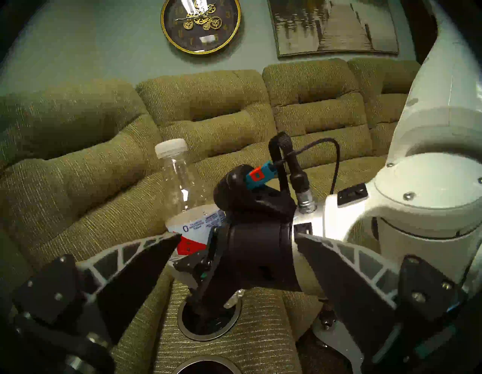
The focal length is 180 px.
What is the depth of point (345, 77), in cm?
103.1
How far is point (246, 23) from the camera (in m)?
1.212
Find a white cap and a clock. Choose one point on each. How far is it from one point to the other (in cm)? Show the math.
White cap: pixel (171, 147), depth: about 18.9 cm
Clock: pixel (198, 26), depth: about 116.9 cm
Difference in the image plane: about 114.5 cm
Depth difference = 116.9 - 18.9 = 98.0 cm
Straight-line distance = sqrt(difference in the image plane^2 + depth difference^2) = sqrt(114.5^2 + 98.0^2) = 150.7 cm
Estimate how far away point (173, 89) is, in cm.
83.9
